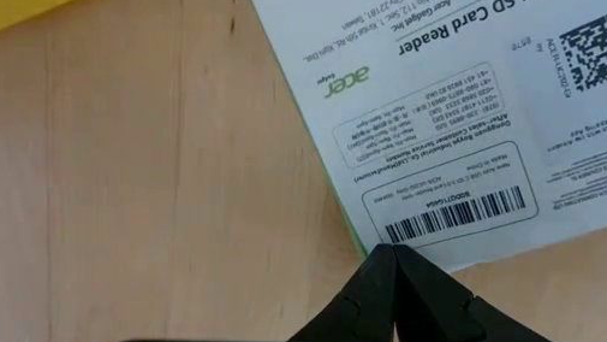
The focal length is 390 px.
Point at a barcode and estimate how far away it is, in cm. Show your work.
Location: (500, 202)
Edges: (390, 235), (521, 196)
Apparent span = √((521 - 390)² + (235 - 196)²) = 137 px
True span ≈ 3.6 cm
Distance = focal length × true span / apparent span = 390 × 3.6 / 137 = 10.2 cm
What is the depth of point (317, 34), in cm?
10.2
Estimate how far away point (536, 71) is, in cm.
9.3
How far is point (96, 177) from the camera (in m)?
0.12
